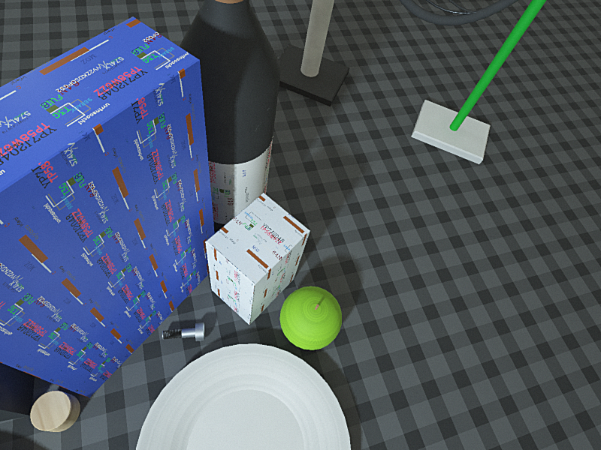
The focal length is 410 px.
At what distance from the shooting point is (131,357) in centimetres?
43.1

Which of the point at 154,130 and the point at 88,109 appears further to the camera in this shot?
the point at 154,130

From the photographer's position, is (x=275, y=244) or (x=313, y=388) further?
(x=313, y=388)

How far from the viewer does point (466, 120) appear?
0.67 meters

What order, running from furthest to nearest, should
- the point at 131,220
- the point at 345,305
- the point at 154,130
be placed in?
the point at 345,305
the point at 131,220
the point at 154,130

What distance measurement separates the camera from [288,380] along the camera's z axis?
43.0 cm

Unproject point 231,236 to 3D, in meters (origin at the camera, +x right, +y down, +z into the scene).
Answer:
(-0.064, 0.011, 0.376)

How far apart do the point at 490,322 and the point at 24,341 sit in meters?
0.49

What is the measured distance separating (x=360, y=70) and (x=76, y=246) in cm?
59.9

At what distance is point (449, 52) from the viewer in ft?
2.55

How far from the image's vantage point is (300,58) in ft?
2.24

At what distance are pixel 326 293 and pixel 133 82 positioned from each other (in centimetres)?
29.2

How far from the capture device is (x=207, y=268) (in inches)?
18.61

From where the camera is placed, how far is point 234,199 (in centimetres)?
43.6

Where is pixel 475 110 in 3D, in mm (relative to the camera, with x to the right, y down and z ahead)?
(305, -199, 705)

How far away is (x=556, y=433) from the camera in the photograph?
455 millimetres

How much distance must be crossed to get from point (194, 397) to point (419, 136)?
0.49 m
